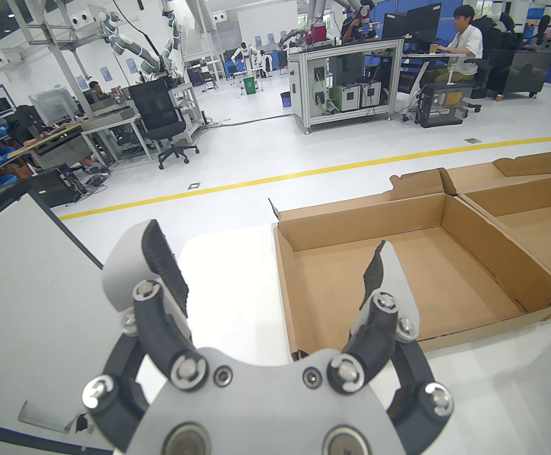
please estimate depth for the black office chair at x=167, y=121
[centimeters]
It's roughly 274.7 cm from the lens.
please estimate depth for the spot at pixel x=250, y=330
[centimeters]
It's roughly 31.3 cm from the lens.
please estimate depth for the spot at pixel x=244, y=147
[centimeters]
It's roughly 284.4 cm from the lens.
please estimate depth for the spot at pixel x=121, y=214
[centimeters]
It's roughly 205.2 cm from the lens.
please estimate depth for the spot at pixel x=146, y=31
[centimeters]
It's roughly 328.1 cm from the lens.
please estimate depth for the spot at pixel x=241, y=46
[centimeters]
It's roughly 524.0 cm from the lens.
